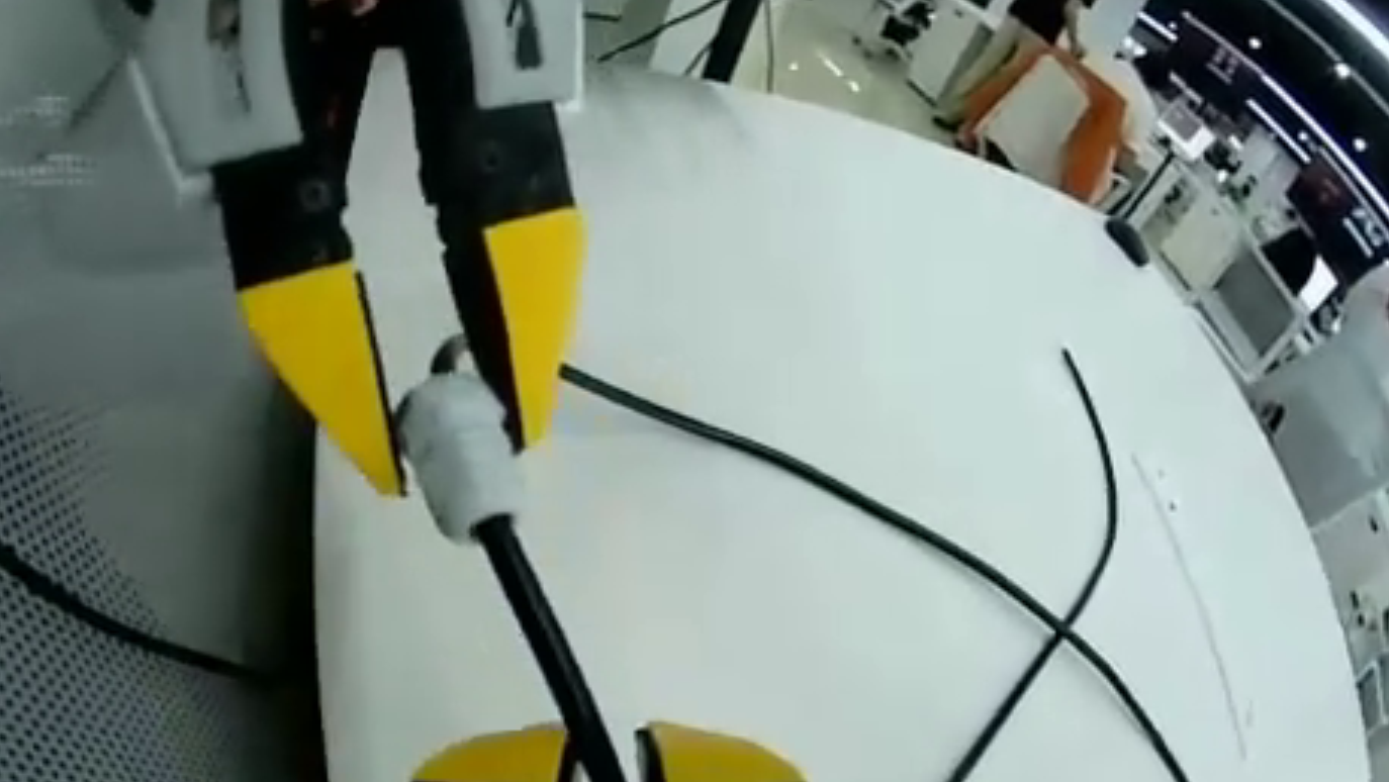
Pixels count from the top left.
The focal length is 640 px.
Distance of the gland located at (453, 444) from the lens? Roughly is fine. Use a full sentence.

The range from the camera to the gland located at (453, 444) is 12 centimeters.

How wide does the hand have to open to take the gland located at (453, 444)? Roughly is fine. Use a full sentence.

The span of the gland located at (453, 444) from edge to edge is 2 centimeters.

